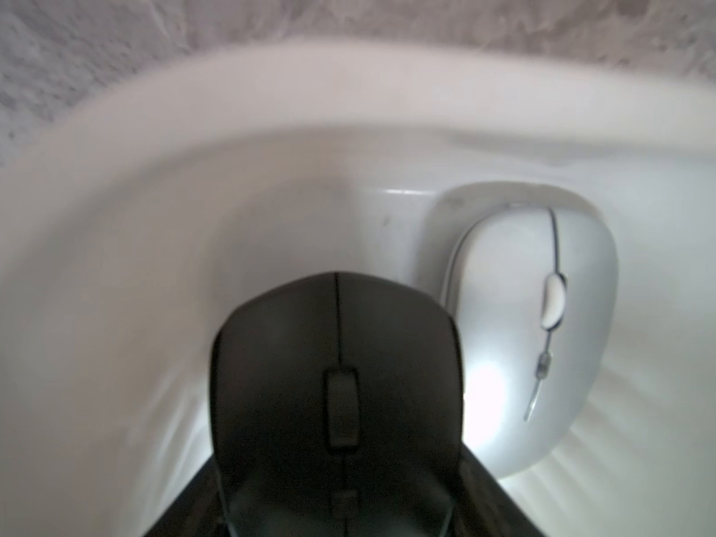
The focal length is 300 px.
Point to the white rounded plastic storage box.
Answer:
[103, 240]

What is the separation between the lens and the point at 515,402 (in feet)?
0.33

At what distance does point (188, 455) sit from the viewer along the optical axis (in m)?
0.10

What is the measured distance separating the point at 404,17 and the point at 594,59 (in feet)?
0.19

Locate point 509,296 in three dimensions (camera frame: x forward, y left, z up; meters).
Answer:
(0.088, -0.042, -0.008)

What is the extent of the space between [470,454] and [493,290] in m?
0.04

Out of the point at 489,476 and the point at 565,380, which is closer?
the point at 489,476

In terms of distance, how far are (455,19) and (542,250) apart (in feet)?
0.20

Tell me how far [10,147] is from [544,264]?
0.14 meters

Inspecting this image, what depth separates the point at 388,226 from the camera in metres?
0.09

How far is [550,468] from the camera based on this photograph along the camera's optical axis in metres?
0.11

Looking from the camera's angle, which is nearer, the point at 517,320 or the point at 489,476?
the point at 489,476

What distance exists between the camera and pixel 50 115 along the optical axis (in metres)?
0.07

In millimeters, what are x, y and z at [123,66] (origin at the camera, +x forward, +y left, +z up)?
(70, 57, 46)

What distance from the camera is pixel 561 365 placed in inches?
3.87

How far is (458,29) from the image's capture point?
82mm

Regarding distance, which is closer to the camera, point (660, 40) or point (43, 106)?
point (43, 106)

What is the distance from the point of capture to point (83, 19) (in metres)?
0.07
